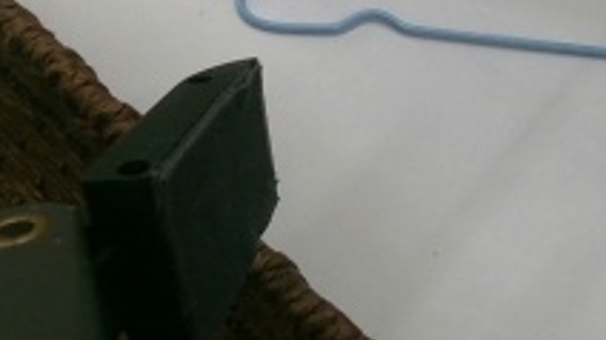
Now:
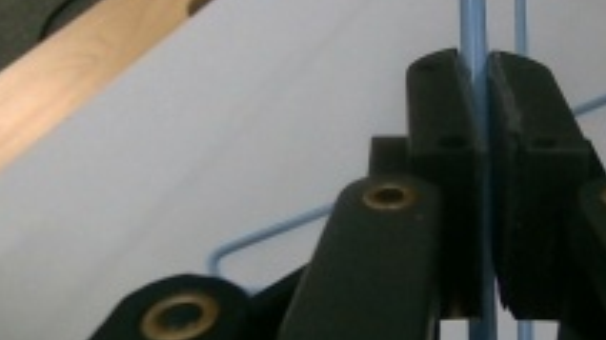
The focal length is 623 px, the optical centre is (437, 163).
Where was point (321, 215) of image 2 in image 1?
out of view
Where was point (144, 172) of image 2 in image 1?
out of view
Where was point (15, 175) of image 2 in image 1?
out of view
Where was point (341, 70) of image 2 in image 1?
out of view
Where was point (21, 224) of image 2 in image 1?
out of view
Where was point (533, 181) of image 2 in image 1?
on the gripper
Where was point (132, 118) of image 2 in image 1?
out of view
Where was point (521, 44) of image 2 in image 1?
out of view
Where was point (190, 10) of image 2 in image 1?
out of view
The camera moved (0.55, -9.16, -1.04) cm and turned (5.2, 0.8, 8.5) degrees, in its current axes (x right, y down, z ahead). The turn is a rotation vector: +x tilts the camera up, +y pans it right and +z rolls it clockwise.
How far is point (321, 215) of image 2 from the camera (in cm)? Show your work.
Same point in image 1: out of view, so can't triangulate
Estimated depth ≈ 34.3 cm
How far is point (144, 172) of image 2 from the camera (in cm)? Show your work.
Same point in image 1: out of view, so can't triangulate
Estimated depth ≈ 36.2 cm
